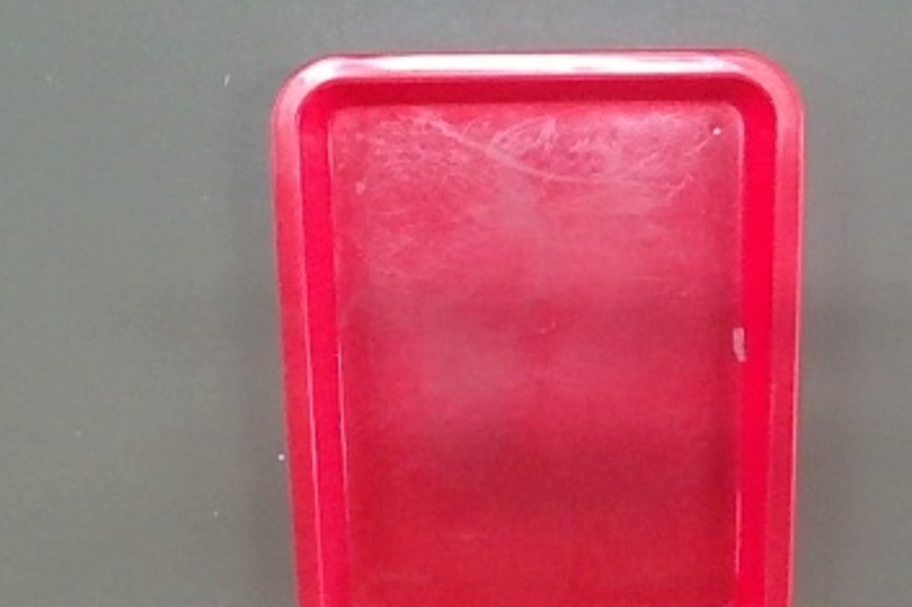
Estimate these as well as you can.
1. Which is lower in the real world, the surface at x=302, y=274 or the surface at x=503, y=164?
The surface at x=503, y=164
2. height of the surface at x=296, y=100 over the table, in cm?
3.0 cm
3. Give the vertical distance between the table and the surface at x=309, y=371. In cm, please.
2.4 cm
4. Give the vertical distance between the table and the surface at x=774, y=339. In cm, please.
1.9 cm
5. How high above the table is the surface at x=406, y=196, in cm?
0.0 cm
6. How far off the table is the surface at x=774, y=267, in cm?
1.9 cm
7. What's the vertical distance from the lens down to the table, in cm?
53.6 cm
